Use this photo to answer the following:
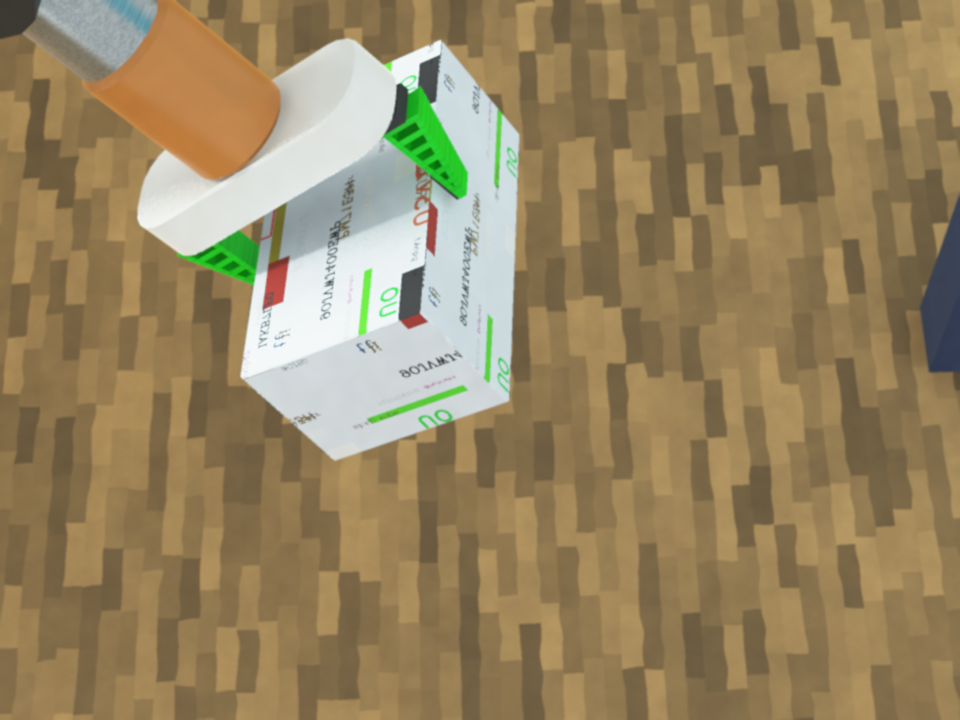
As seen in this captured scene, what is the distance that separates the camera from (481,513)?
2.053 m

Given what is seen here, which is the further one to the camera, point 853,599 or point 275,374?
point 853,599

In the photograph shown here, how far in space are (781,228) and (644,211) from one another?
6.04 inches

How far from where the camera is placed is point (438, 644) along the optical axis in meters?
1.991

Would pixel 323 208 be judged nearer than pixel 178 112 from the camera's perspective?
No

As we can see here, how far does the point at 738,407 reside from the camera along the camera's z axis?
2.096 m

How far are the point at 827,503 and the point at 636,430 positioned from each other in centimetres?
21.3

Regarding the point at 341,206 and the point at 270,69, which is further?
the point at 270,69

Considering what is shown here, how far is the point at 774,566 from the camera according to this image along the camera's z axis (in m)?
2.015

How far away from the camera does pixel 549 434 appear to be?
2.090 metres

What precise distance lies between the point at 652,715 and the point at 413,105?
125.5cm

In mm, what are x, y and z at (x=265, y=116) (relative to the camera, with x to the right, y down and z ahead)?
(-87, -98, 794)

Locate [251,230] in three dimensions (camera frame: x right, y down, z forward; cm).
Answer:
(-25.7, -14.6, 221.5)

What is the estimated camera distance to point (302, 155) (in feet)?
2.593

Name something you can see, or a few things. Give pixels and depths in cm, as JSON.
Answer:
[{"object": "box", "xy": [392, 281], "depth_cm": 79.9}]

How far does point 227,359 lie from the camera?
214.4 centimetres

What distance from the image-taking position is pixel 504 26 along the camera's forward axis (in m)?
2.326

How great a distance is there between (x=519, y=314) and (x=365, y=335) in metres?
1.367
